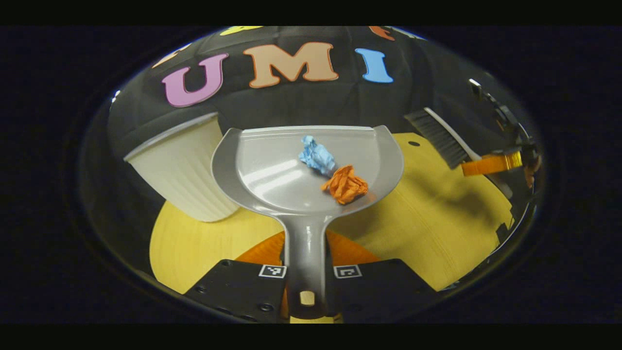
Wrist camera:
### Give the pixel coordinates of the dustpan.
(272, 169)

### From where this photo was taken, how far away is the point at (302, 245) (centimetres)?
10.6 cm

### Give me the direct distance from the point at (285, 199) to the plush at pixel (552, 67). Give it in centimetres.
plush not found

